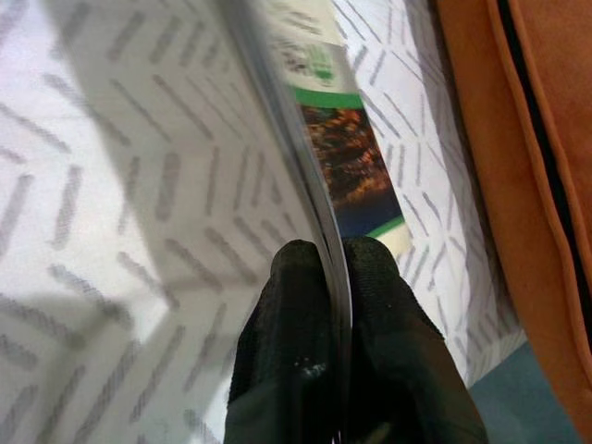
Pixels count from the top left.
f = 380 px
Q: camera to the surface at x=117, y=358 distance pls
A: The depth is 14.1 centimeters.
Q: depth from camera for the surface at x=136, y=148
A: It's roughly 15.8 centimeters from the lens.
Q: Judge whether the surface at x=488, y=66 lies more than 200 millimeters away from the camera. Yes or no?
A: Yes
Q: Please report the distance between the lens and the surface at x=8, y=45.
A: 13.7 centimeters, roughly.
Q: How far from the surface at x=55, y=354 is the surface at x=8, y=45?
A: Close to 11.5 centimeters.
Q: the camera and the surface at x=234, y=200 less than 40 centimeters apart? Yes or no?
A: Yes
